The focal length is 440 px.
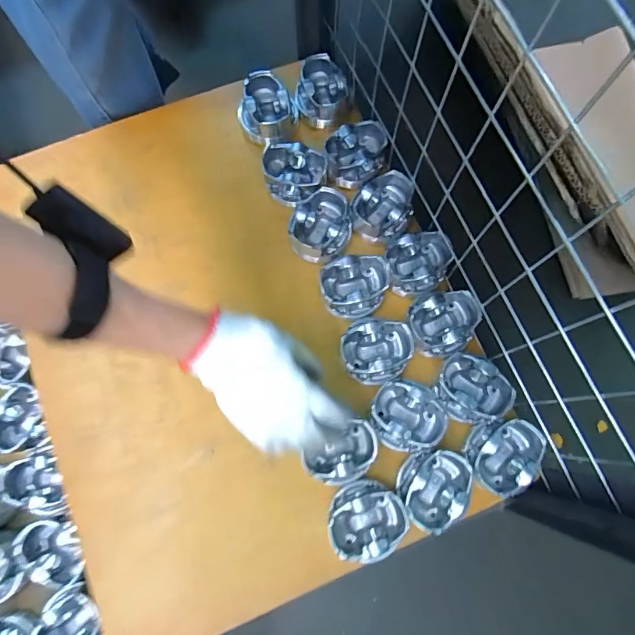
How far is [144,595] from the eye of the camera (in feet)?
1.555

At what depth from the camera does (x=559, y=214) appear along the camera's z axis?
1.045 ft

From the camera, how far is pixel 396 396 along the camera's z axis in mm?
506

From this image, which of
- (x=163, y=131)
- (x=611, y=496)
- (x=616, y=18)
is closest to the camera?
(x=616, y=18)

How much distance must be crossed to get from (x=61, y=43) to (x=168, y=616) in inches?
25.10

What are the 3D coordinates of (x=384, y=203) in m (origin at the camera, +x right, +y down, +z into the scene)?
(0.087, -0.149, 0.573)

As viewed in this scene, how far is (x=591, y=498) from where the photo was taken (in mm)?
439

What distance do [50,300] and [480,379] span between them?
1.390ft

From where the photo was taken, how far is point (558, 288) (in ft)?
1.152

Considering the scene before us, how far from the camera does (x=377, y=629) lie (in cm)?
65.4

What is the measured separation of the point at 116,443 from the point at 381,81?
1.704 feet

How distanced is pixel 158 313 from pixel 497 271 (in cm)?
31.3

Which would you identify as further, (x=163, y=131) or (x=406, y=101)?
(x=163, y=131)

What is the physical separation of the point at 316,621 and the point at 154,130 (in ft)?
2.548

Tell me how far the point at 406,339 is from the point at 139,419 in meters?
0.324

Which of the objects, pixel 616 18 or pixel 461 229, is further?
pixel 461 229

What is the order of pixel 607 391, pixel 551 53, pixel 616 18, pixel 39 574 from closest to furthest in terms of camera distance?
pixel 616 18 → pixel 551 53 → pixel 607 391 → pixel 39 574

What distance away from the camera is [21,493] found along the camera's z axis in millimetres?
520

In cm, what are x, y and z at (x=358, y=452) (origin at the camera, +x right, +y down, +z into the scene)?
(4.6, 15.0, 49.0)

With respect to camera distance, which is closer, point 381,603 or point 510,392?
point 510,392

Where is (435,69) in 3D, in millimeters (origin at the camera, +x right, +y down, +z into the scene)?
(106, -222, 395)

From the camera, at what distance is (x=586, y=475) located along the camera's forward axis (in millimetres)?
430

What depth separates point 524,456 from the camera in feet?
1.584
